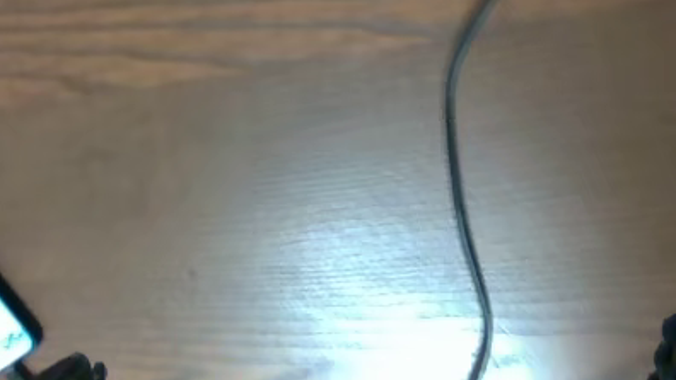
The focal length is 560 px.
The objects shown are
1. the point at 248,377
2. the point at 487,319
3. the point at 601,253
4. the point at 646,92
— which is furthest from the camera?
the point at 248,377

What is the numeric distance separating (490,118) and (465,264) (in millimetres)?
81

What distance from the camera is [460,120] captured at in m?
0.282

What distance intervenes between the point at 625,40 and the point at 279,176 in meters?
0.188

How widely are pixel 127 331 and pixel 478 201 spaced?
9.21 inches

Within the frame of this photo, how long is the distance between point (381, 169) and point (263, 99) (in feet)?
0.241

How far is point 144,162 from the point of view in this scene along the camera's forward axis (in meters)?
0.323

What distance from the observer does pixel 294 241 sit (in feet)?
1.043

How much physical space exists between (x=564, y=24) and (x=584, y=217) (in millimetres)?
98

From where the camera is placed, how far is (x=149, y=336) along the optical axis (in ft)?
1.164

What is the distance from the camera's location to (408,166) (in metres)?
0.293

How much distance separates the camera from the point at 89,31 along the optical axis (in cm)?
30.8

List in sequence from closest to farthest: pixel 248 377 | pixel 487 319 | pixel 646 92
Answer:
pixel 646 92 → pixel 487 319 → pixel 248 377

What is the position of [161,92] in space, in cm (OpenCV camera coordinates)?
(-9.8, -5.4, 30.9)

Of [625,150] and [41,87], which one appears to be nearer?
[625,150]

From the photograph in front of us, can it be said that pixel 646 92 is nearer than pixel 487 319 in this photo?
Yes

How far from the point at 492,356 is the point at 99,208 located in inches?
9.71

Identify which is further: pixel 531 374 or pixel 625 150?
pixel 531 374

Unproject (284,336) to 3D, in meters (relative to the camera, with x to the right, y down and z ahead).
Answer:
(-0.032, 0.088, 0.335)

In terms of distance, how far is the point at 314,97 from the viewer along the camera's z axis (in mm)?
294

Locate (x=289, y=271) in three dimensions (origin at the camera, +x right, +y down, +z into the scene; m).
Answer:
(-0.028, 0.047, 0.324)

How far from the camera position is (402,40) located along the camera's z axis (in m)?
0.277

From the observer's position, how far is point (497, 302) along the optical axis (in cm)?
30.4
